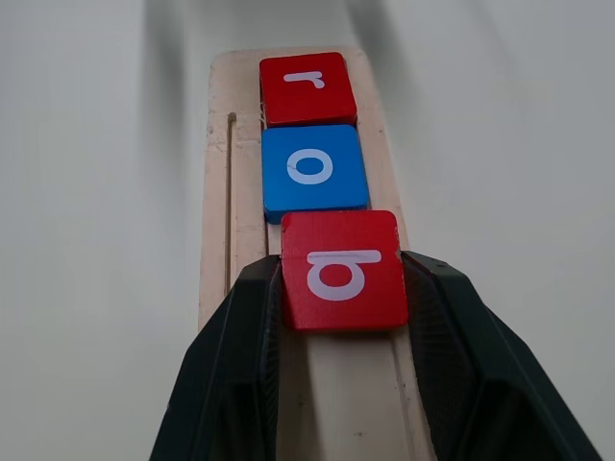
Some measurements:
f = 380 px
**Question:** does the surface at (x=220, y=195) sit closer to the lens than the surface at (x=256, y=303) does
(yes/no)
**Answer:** No.

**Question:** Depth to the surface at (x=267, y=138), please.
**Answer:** 12.4 cm.

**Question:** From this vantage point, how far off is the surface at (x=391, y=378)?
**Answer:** 9.8 cm.

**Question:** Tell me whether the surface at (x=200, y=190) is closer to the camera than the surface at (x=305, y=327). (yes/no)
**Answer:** No.

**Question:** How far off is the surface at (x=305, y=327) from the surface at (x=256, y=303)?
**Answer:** 1.9 cm.

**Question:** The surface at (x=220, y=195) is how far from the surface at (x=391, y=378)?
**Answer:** 7.4 cm.

